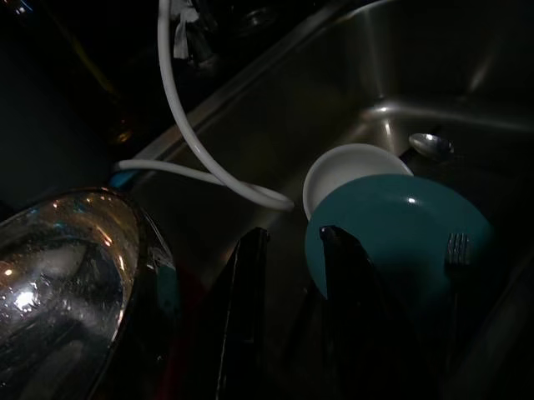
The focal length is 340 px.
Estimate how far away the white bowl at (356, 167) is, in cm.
46.4
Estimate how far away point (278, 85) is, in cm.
45.8
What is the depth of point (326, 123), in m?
0.527
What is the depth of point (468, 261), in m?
0.353
